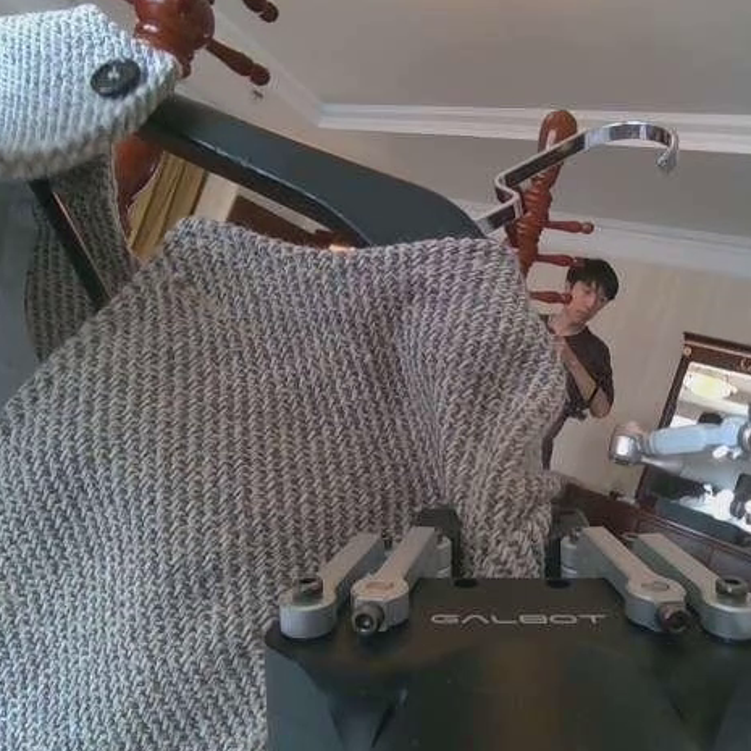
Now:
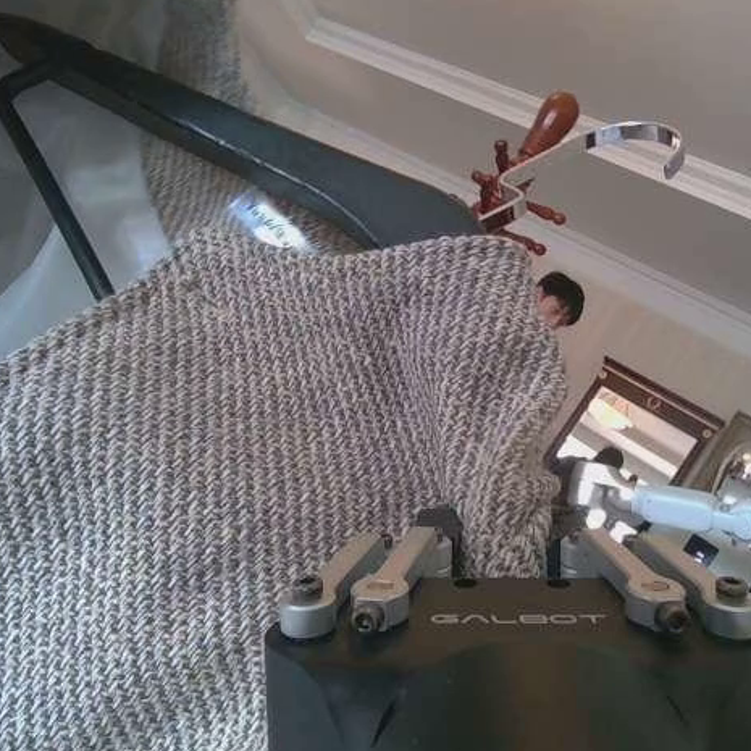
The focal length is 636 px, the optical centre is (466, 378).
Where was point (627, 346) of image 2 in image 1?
[703, 316]
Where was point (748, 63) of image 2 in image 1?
[735, 12]
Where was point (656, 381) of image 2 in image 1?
[744, 343]
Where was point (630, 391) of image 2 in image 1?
[720, 359]
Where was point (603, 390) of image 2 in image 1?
[692, 365]
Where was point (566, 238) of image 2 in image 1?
[611, 229]
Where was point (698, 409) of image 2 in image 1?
out of view
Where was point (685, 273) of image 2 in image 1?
[740, 227]
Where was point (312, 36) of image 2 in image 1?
[323, 123]
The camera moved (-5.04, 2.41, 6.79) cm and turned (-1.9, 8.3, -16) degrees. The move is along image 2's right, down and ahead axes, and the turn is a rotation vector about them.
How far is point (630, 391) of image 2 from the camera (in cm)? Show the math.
In image 1: (720, 359)
Lens distortion: small
Without the rotation = (720, 359) rotated by (1.9, -8.3, 16) degrees = (618, 395)
Disparity in x = 618 - 630 = -12 px
Pixels from centre = 618 - 466 = 152 px
Depth = (focal length * move right - pixels from centre * move ahead) / disparity = (636 * (-5.04) - 152 * 6.79) / (-12) = (-3205.44 - 1032.08) / (-12) = -4237.52 / (-12) = 353.1 cm
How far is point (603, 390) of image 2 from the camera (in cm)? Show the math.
In image 1: (692, 365)
Lens distortion: small
Without the rotation = (692, 365) rotated by (1.9, -8.3, 16) degrees = (592, 393)
Disparity in x = 592 - 603 = -11 px
Pixels from centre = 592 - 466 = 126 px
Depth = (focal length * move right - pixels from centre * move ahead) / disparity = (636 * (-5.04) - 126 * 6.79) / (-11) = (-3205.44 - 855.54) / (-11) = -4060.98 / (-11) = 369.2 cm
